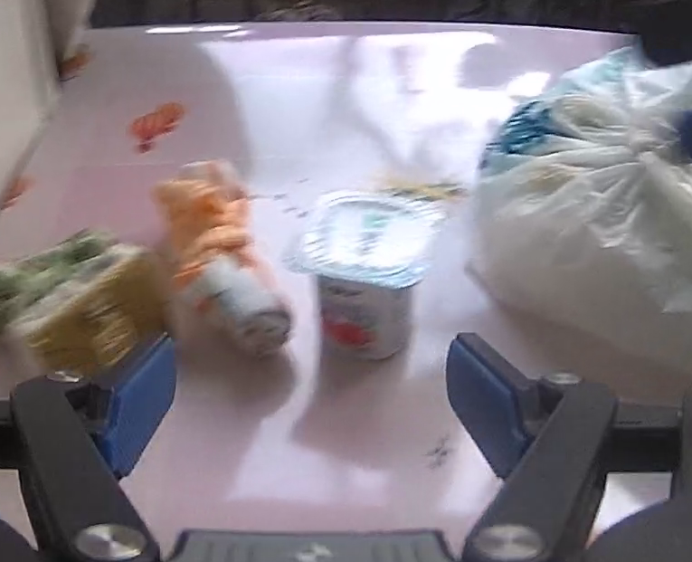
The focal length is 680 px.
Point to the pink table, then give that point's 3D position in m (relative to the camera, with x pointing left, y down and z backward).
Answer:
[358, 440], at (-0.006, 0.072, -0.298)

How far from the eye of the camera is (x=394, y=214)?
0.328m

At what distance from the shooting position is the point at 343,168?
460 millimetres

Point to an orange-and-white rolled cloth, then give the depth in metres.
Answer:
(218, 264), 0.339 metres

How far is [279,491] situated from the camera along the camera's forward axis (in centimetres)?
27.5

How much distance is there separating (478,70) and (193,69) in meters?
0.251

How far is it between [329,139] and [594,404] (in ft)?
1.349

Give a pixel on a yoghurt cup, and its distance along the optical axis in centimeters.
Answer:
(366,272), 29.7 centimeters

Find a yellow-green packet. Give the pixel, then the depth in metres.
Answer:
(71,299), 0.286 metres

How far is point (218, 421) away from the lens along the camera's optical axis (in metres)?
0.302

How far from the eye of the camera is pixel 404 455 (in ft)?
0.955

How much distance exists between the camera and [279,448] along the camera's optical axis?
293mm

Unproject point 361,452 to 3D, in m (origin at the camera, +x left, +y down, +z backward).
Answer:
(-0.007, 0.076, -0.292)

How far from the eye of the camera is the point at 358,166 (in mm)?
463

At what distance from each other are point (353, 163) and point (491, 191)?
0.123 m

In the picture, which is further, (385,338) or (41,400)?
(385,338)

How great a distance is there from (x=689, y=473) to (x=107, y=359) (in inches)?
10.70

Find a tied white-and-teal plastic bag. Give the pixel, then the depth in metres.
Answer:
(657, 223), 0.316 metres

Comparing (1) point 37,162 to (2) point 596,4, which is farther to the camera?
(2) point 596,4

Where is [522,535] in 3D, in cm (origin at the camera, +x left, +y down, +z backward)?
(-1.9, 2.7, -6.6)

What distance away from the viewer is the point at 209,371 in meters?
0.325
